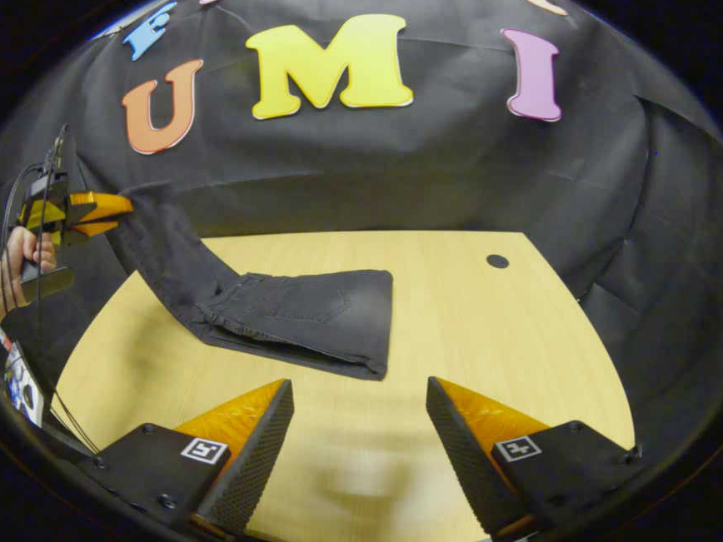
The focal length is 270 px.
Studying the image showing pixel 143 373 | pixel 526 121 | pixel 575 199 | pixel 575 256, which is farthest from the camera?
pixel 575 256

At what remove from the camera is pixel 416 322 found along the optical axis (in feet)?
1.352

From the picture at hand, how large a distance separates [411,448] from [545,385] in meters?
0.207

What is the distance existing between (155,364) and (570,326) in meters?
0.743

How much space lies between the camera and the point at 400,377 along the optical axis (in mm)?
331

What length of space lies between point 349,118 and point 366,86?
0.092m

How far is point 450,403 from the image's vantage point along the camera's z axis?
0.112m

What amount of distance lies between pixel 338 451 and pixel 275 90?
2.407ft

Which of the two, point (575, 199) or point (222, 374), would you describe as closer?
point (222, 374)

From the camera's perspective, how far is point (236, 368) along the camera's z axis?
0.356 metres

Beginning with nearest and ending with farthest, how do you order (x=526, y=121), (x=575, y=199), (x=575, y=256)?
(x=526, y=121)
(x=575, y=199)
(x=575, y=256)

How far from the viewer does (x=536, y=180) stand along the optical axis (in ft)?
1.705

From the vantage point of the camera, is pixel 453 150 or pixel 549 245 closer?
pixel 453 150

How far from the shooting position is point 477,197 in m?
0.575

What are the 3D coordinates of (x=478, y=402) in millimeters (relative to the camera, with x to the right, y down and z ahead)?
(59, 74, 109)

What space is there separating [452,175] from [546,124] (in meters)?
0.294

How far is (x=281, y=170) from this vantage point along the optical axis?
0.556m

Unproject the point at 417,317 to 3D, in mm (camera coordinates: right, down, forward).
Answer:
(91, 86, 420)

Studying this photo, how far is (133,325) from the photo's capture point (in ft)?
1.388

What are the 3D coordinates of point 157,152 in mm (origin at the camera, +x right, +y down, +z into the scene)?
(-566, -380, 510)

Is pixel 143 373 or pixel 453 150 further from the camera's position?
pixel 453 150

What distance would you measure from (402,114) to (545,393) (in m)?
0.605

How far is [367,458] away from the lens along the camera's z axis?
0.237m
